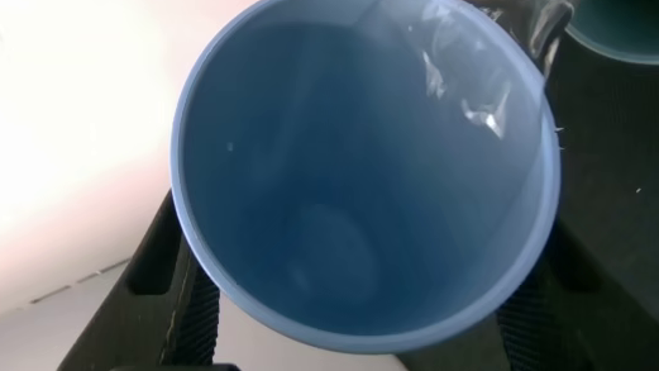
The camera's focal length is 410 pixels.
depth reading for pixel (53, 184): 395 mm
dist pixel (53, 184) to pixel (598, 143): 459 mm
lens-to-pixel (598, 143) distance: 241 mm
pixel (3, 82)–pixel (91, 223) distance: 180 mm
range to pixel (91, 223): 446 mm
distance camera to pixel (84, 194): 417 mm
